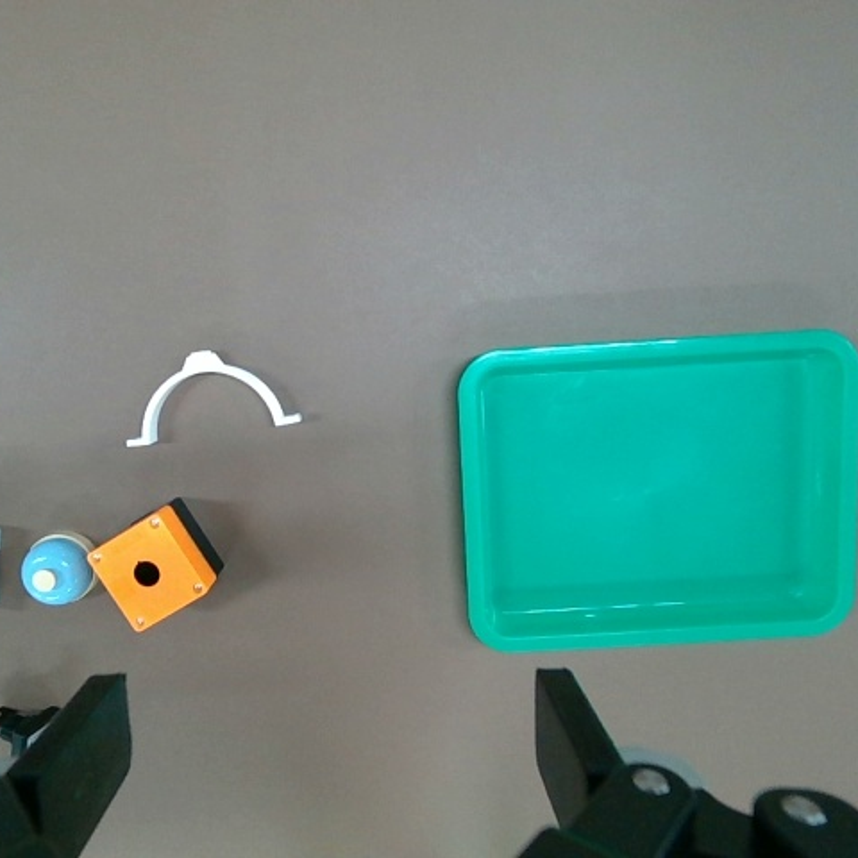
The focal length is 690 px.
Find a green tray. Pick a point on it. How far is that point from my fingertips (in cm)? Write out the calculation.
Where the fingertips would meet: pixel (332, 683), depth ≈ 16.4 cm
Green tray: pixel (662, 487), depth ≈ 60.6 cm
Forward = object depth - fingertip depth = 60.6 - 16.4 = 44.2 cm
Right of the fingertips ≈ 26.1 cm
Down from the fingertips ≈ -1.1 cm
Straight-line distance = √(forward² + right² + down²) = √(44.2² + 26.1² + (-1.1)²) = 51.3 cm
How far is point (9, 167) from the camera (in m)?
0.580
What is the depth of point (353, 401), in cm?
60.2
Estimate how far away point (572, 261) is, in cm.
58.0
